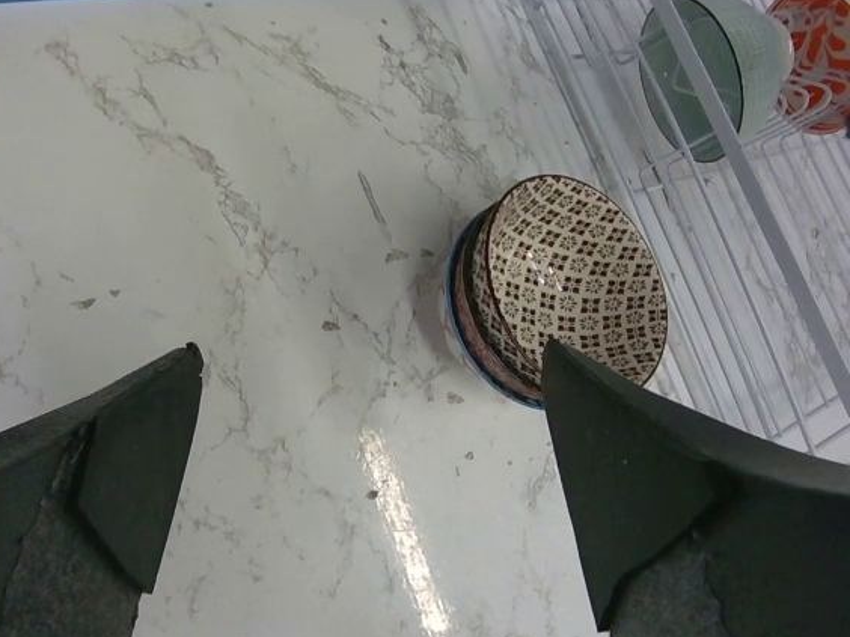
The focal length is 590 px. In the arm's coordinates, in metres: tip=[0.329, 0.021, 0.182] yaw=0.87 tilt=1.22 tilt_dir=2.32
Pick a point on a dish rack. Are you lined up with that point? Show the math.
Dish rack: pixel (784, 365)
Where the gripper would land if lowered straight down: (268, 422)
Offset right in the picture ~ 0.400 m
Offset up in the picture ~ 0.053 m
Picture right, in the arm's axes = (cos(yaw), sin(yaw)) = (cos(0.87), sin(0.87)) = (0.645, 0.764)
Picture up, in the arm's axes = (-sin(yaw), cos(yaw)) = (-0.764, 0.645)
Move = offset right * picture right + offset up * picture up = 0.400 * (0.645, 0.764) + 0.053 * (-0.764, 0.645) = (0.218, 0.340) m
Goal = tip + move = (0.329, 0.021) + (0.218, 0.340) = (0.547, 0.361) m
Length of the move = sqrt(0.218**2 + 0.340**2) = 0.404 m
Lined up (within 0.02 m)? 0.404 >= 0.02, so no
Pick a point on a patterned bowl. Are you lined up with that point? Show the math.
Patterned bowl: pixel (570, 271)
Where the gripper would land if lowered straight down: (268, 422)
Offset right in the picture ~ 0.165 m
Offset up in the picture ~ 0.085 m
Picture right, in the arm's axes = (cos(yaw), sin(yaw)) = (cos(0.87), sin(0.87)) = (0.645, 0.764)
Picture up, in the arm's axes = (-sin(yaw), cos(yaw)) = (-0.764, 0.645)
Move = offset right * picture right + offset up * picture up = 0.165 * (0.645, 0.764) + 0.085 * (-0.764, 0.645) = (0.041, 0.181) m
Goal = tip + move = (0.329, 0.021) + (0.041, 0.181) = (0.370, 0.202) m
Length of the move = sqrt(0.041**2 + 0.181**2) = 0.186 m
Lined up (within 0.02 m)? 0.186 >= 0.02, so no
